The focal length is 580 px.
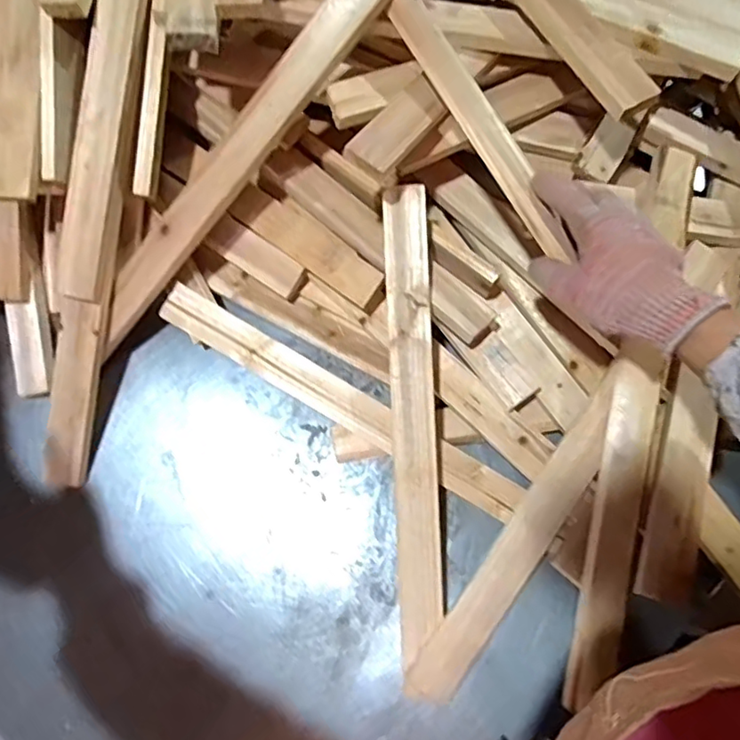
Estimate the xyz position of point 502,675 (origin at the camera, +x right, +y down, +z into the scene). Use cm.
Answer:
(12.8, 29.4, 56.2)

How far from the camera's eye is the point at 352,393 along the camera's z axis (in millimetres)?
581

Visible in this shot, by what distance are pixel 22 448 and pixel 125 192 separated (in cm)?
28.2

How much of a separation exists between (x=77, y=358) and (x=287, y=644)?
348 millimetres

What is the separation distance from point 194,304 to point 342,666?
1.261 ft

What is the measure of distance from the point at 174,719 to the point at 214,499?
0.204 m

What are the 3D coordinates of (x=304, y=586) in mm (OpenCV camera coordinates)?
(-65, 216, 582)

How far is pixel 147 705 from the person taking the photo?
0.545 meters

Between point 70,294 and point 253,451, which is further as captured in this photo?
point 253,451

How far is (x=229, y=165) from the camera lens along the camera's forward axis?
0.548m

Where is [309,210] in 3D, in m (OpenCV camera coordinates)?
(-0.062, -0.164, 0.599)

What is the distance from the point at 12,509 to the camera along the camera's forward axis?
0.585 m

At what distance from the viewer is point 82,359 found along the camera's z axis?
580 mm

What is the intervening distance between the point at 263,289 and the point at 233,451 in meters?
0.176

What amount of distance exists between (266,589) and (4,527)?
26.3 cm

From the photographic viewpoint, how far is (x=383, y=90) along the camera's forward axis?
635 millimetres

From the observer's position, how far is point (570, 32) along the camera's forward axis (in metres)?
0.501

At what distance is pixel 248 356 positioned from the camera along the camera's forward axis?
58.9cm

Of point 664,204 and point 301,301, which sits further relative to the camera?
point 301,301

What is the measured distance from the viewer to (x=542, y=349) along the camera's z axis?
591mm
